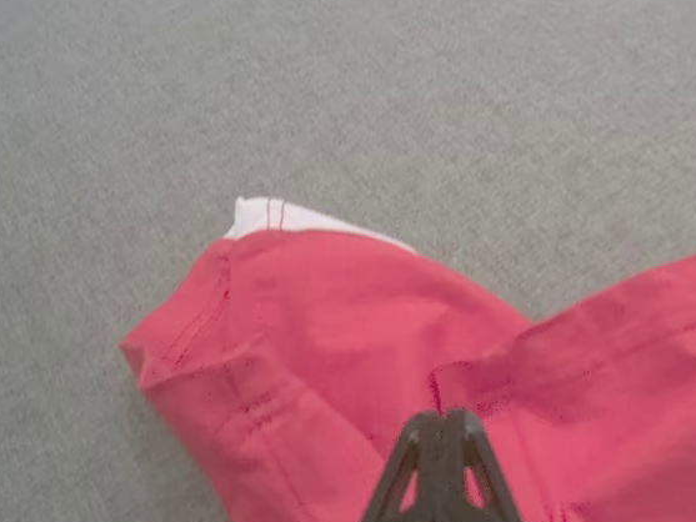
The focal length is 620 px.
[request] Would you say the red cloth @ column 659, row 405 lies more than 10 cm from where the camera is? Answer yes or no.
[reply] Yes
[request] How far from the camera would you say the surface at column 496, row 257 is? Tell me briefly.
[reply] That's 20.3 cm.
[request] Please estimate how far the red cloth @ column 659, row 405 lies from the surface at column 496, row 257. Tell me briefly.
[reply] Estimated: 7.8 cm.
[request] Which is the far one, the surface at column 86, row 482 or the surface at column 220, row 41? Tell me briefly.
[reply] the surface at column 220, row 41
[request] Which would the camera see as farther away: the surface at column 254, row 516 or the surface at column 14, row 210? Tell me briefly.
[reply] The surface at column 14, row 210 is further away.
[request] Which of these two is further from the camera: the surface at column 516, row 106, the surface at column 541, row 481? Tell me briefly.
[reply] I'd go with the surface at column 516, row 106.
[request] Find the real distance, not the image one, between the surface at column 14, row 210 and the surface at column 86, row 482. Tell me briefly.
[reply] That's roughly 12.3 cm.
